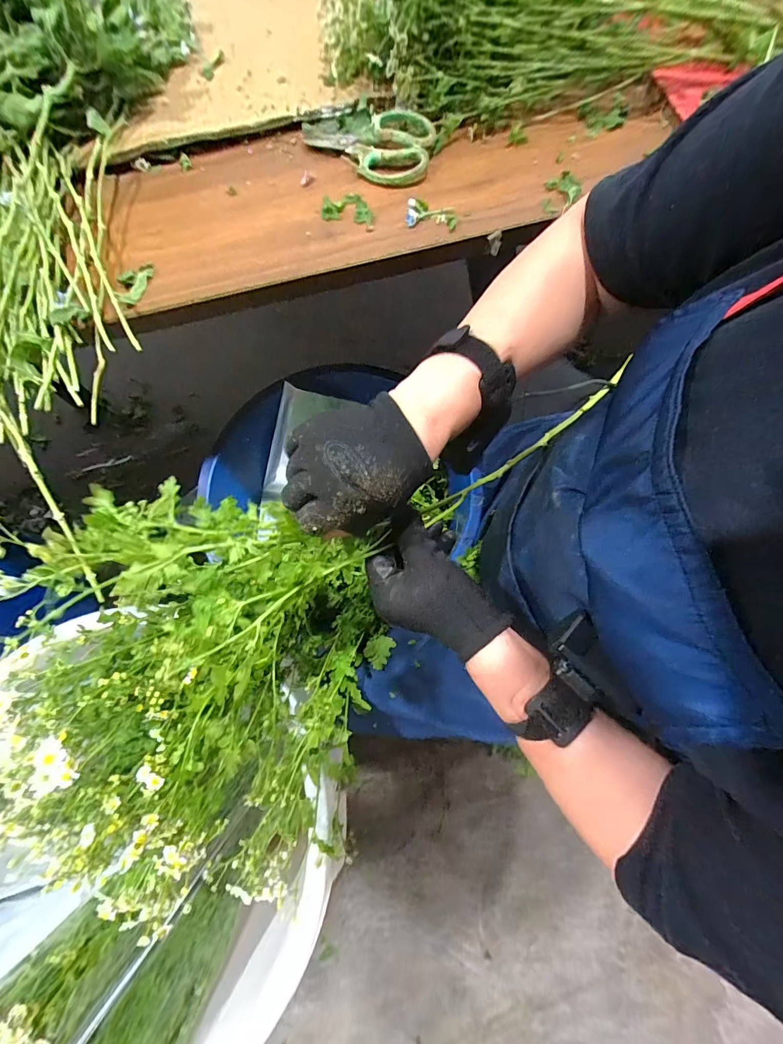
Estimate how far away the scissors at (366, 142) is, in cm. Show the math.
Edge pixels: (302, 138), (437, 138)
Real size across the view ~ 16.5 cm
Apparent size = 437 - 302 = 135 px
Focal length ~ 400 px
Depth = focal length * real size / apparent size = 400 * 16.5 / 135 = 48.9 cm
